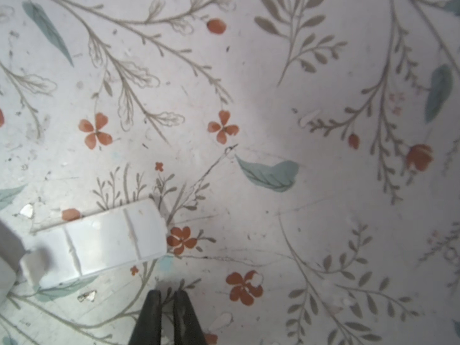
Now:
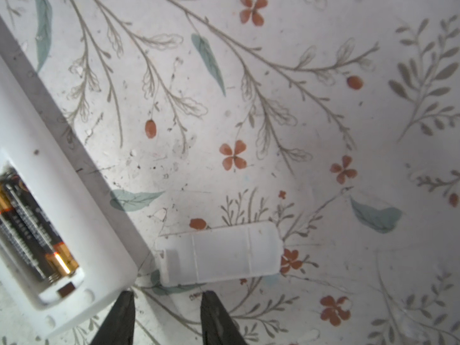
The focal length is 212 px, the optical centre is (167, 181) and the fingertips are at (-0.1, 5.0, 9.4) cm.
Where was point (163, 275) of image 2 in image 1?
[40, 278]
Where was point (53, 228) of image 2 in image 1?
out of view
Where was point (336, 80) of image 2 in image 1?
[195, 27]
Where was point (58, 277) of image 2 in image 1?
out of view
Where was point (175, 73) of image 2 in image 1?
[12, 49]
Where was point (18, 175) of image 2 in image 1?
out of view
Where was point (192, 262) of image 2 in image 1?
[69, 258]
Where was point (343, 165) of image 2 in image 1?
[221, 122]
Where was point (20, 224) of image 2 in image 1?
out of view
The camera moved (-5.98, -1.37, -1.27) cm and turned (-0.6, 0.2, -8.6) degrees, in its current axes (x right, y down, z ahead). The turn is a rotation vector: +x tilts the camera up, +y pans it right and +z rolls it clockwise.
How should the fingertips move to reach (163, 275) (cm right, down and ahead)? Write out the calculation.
Same point in image 1: (40, 278)
Lens distortion: small
With the camera's turn undone = (40, 278) rotated by (0.6, -0.2, 8.6) degrees = (27, 255)
Parallax in x = 27 - 163 = -136 px
Pixels from centre = 27 - 167 = -140 px
Depth = (focal length * move right - pixels from centre * move ahead) / parallax = (212 * (-5.98) - (-140) * (-1.27)) / (-136) = (-1267.76 - 177.8) / (-136) = -1445.56 / (-136) = 10.6 cm
Right of the camera ~ -0.2 cm
Down from the camera ~ 4.4 cm
From the fingertips = (right, down, depth) - fingertips = (-0.2, 4.4, 10.6) - (-0.1, 5.0, 9.4) = (-0.1, -0.6, 1.2) cm
Between the fingers? maybe
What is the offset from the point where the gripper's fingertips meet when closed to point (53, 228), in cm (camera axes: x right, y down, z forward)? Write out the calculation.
Same point in image 1: out of view, so can't triangulate
Depth ~ 8.7 cm
Right of the camera = (x - centre x) * depth / focal length = (53 - 167) * 8.7 / 212 = -4.7 cm
Down from the camera = (y - centre y) * depth / focal length = (228 - 181) * 8.7 / 212 = 1.9 cm
From the fingertips = (right, down, depth) - fingertips = (-4.7, 1.9, 8.7) - (-0.1, 5.0, 9.4) = (-4.6, -3.1, -0.7) cm
Between the fingers? no
